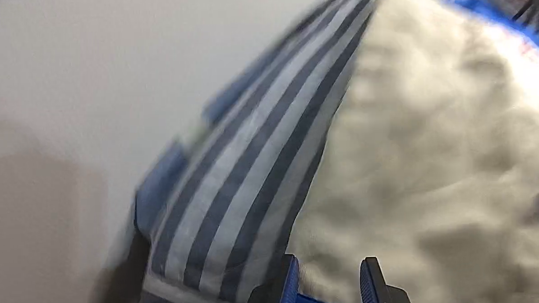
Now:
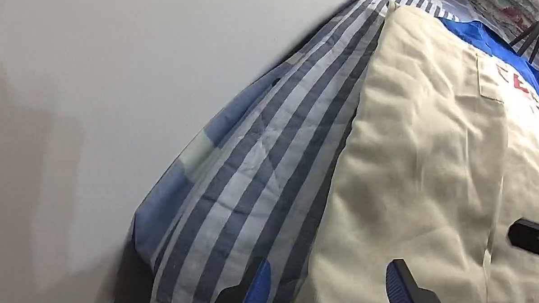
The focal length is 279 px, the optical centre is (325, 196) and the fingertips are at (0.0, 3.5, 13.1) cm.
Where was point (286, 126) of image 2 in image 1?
[279, 100]
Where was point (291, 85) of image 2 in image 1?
[284, 64]
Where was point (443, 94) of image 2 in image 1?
[442, 65]
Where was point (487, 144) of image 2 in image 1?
[494, 108]
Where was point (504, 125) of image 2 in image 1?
[512, 90]
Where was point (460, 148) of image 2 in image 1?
[463, 111]
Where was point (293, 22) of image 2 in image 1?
[286, 11]
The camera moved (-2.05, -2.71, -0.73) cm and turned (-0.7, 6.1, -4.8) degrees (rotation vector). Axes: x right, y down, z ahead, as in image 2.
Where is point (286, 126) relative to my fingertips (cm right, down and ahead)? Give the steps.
Same point in image 1: (279, 100)
Lens distortion: too large to triangulate
Depth by eye ≈ 20.8 cm
Right of the camera ≈ -3.0 cm
Down from the camera ≈ -5.4 cm
Offset = (right, down, depth) - fingertips = (-3.0, -5.4, 20.8) - (0.0, 3.5, 13.1) = (-3.0, -8.9, 7.7) cm
Between the fingers? no
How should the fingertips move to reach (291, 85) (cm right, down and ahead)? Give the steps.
Same point in image 1: (284, 64)
Lens distortion: too large to triangulate
Depth by eye ≈ 22.9 cm
Right of the camera ≈ -3.0 cm
Down from the camera ≈ -9.7 cm
Offset = (right, down, depth) - fingertips = (-3.0, -9.7, 22.9) - (0.0, 3.5, 13.1) = (-3.0, -13.2, 9.8) cm
Between the fingers? no
